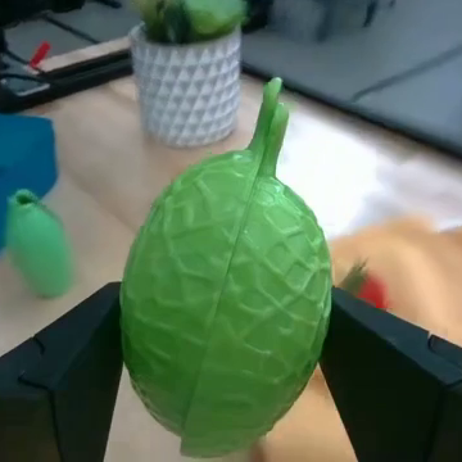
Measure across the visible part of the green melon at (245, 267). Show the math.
Physical size ≈ 4.7 cm
Edge pixels: (120, 304), (326, 245)
Apparent size = √((326 - 120)² + (304 - 245)²) = 214 px
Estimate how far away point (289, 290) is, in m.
0.081
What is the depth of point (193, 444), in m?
0.093
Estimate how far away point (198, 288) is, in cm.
8.0
